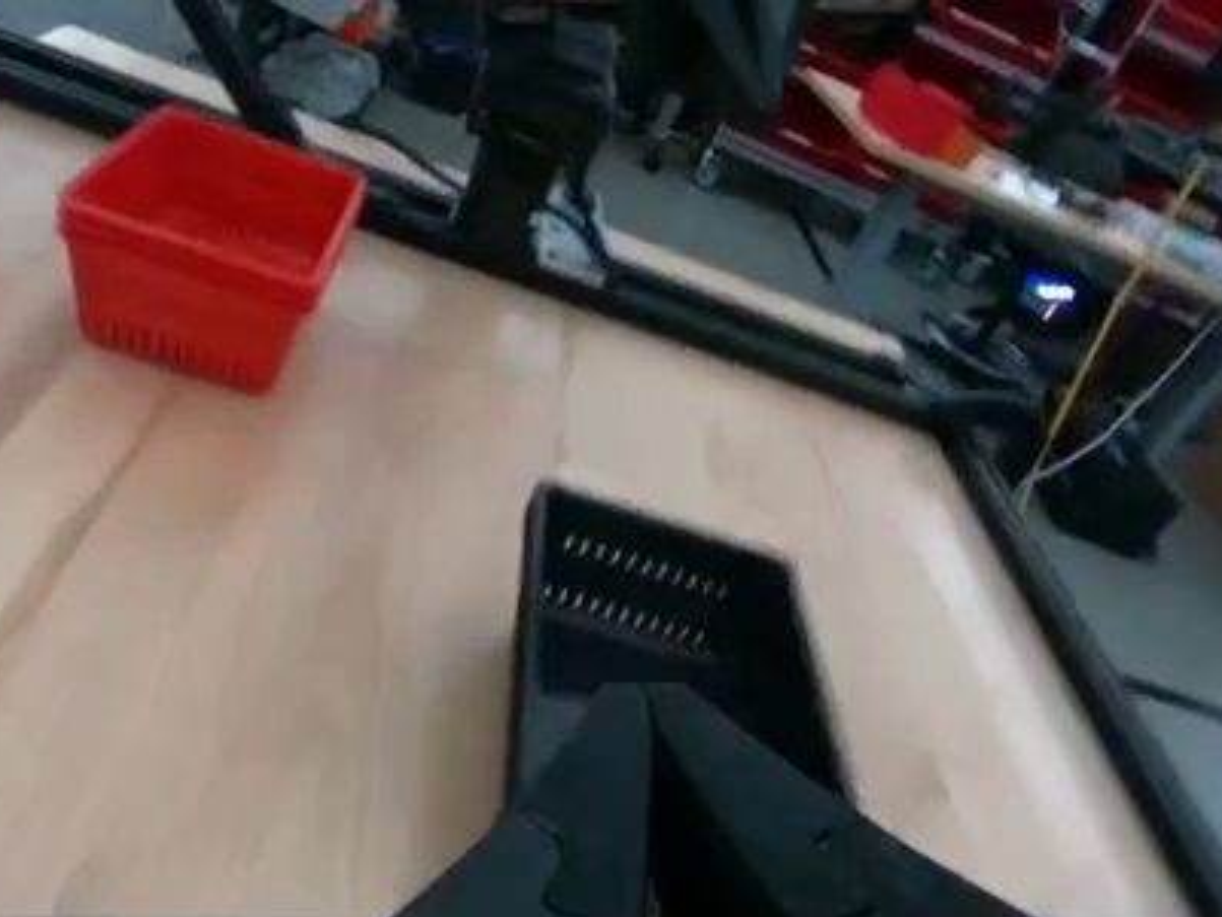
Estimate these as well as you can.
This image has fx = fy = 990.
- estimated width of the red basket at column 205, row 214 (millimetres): 109
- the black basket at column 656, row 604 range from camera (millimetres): 406
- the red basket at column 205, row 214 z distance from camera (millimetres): 526
